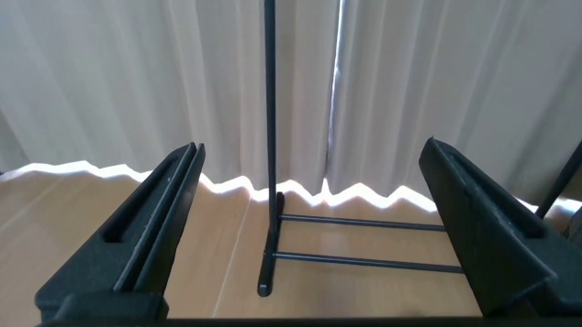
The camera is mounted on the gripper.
Query: Say the depth of pixel (318,59). [m] Answer in a sentence.
Result: The distance between the lens and pixel (318,59) is 0.894 m.
Query: distance camera pixel (251,201)
[m] Answer in a sentence.
Result: The estimated depth of pixel (251,201) from the camera is 1.112 m.
Query: Give me the range from the camera to pixel (224,254). [m] Answer in a sentence.
Result: From the viewpoint of this photo, pixel (224,254) is 0.928 m away.
